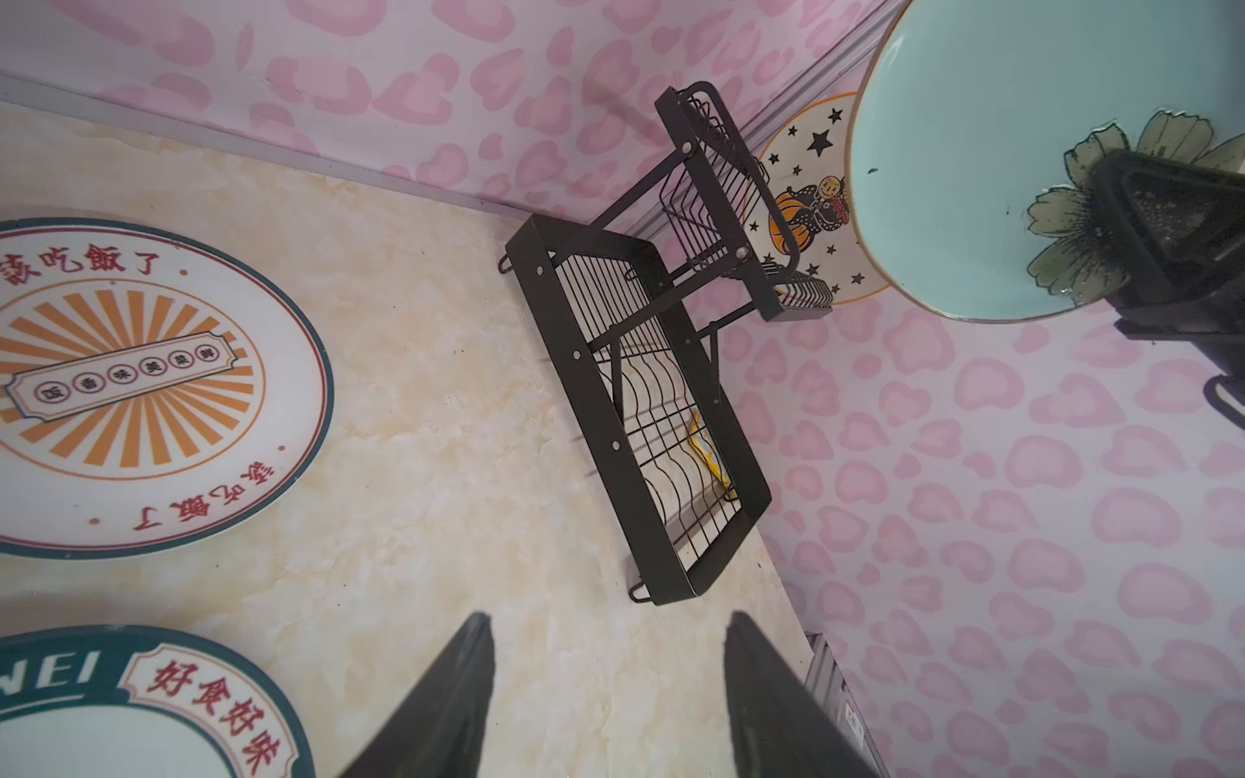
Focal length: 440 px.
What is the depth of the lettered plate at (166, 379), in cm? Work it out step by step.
True size: about 17.7 cm
Opposite edges: (166, 233), (166, 547)
Apparent size = 547 - 233 = 314 px
Distance from the camera = focal length * true size / apparent size = 440 * 17.7 / 314 = 24.8 cm
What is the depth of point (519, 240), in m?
0.478
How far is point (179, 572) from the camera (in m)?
0.227
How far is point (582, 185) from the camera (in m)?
0.633
